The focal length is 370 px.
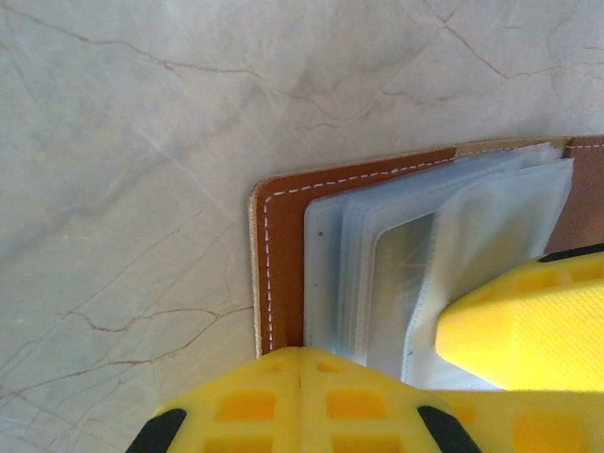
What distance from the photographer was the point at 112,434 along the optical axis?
7.8cm

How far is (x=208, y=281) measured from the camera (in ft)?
0.25

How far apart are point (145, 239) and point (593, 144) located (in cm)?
15.9

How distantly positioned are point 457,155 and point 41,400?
10.9cm

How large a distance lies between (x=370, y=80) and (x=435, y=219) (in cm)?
3.7

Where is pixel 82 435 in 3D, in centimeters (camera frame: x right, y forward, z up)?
(-4.4, 7.5, -4.2)

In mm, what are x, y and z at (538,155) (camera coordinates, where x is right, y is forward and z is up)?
(77, 116, 23)

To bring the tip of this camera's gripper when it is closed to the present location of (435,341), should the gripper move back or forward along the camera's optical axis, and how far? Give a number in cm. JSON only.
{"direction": "forward", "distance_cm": 1.9}

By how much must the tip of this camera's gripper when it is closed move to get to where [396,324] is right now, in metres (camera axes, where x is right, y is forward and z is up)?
(0.026, 0.007, 0.009)

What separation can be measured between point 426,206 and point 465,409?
44 mm

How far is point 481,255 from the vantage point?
0.357ft

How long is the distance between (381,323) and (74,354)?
2.74 inches

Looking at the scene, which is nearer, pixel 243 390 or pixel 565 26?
pixel 243 390

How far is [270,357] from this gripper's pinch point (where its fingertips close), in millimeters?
13

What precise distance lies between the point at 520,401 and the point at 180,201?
0.229 feet

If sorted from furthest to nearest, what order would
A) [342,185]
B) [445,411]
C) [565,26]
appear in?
[565,26] > [342,185] > [445,411]

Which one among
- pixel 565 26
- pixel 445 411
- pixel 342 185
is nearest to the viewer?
pixel 445 411

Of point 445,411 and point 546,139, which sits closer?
point 445,411

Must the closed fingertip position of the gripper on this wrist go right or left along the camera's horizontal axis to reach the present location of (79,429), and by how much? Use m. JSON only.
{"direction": "left", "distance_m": 0.045}

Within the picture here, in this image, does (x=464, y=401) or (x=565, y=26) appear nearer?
(x=464, y=401)

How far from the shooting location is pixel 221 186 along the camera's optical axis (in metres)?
0.07

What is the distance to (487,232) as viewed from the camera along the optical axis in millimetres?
106

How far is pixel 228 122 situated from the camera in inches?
2.60

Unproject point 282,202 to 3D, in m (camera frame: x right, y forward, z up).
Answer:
(-0.003, 0.077, 0.005)

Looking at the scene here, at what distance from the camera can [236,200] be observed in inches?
2.86

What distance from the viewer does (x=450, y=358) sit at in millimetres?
111

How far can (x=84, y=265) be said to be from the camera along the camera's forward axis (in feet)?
0.21
